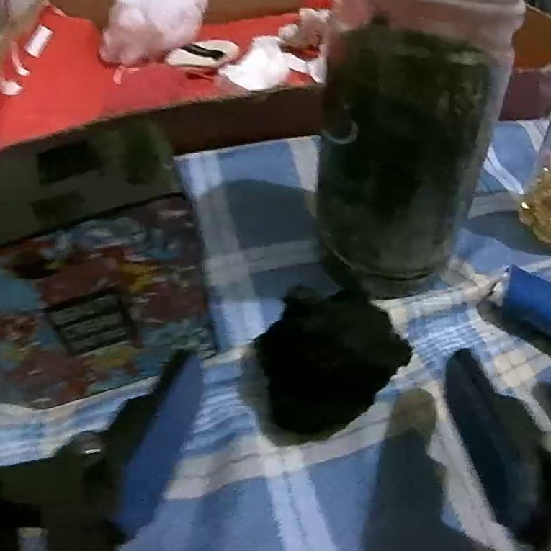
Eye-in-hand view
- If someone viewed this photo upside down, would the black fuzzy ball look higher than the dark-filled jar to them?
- yes
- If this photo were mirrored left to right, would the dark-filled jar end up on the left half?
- yes
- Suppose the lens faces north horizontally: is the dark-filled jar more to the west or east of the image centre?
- east
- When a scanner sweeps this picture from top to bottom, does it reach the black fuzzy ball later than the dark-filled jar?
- yes
